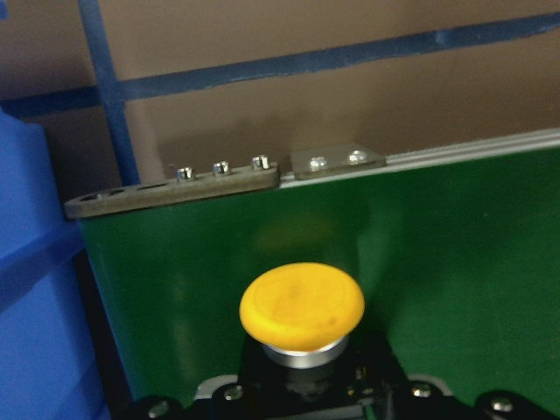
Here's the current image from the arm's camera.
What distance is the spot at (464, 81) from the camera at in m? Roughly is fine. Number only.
0.20
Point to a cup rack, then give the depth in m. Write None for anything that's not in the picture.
None
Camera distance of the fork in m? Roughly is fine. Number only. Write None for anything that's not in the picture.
None
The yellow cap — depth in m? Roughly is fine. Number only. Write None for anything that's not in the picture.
0.14
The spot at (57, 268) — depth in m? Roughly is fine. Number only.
0.21
